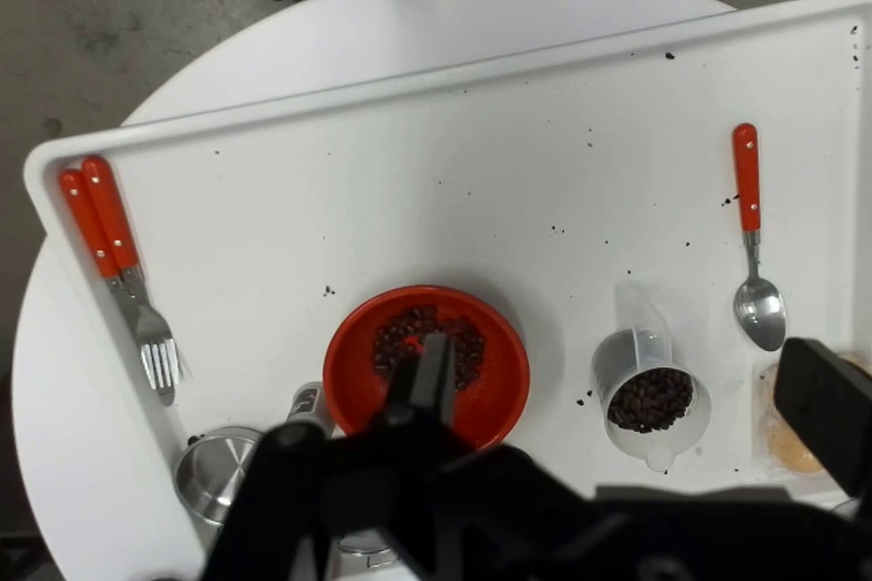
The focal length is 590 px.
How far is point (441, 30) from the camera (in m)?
0.443
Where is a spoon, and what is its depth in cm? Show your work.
Pixel: (757, 297)
Endpoints: (732, 141), (765, 349)
Size in the image = √((765 − 732)² + (349 − 141)²) = 211 px
Real size ≈ 18.3 cm
Depth = focal length × real size / size in the image = 590 × 18.3 / 211 = 51.2 cm
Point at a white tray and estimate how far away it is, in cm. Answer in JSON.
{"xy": [459, 176], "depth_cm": 47.9}
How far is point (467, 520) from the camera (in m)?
0.093
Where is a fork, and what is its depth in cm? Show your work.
Pixel: (151, 332)
Endpoints: (91, 156), (173, 396)
Size in the image = √((173 − 91)² + (396 − 156)²) = 254 px
Real size ≈ 21.5 cm
Depth = focal length × real size / size in the image = 590 × 21.5 / 254 = 49.9 cm
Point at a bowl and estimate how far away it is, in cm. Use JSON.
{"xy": [492, 400], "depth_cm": 52.8}
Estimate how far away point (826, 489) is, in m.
0.580
